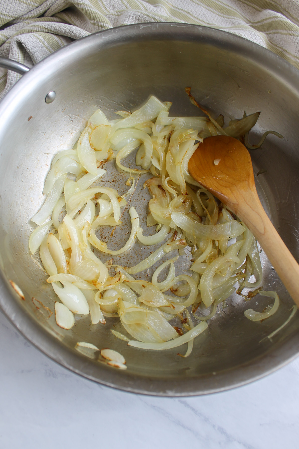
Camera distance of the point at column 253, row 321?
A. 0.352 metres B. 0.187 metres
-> A.
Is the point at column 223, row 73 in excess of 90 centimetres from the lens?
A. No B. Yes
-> A.
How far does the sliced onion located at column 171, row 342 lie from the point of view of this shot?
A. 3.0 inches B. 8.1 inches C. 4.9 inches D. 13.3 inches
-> D.
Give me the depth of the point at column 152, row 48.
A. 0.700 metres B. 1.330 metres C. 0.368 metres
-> C.
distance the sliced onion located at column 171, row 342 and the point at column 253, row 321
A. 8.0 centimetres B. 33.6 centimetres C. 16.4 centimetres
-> A.
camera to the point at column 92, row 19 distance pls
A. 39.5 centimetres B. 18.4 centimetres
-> A.
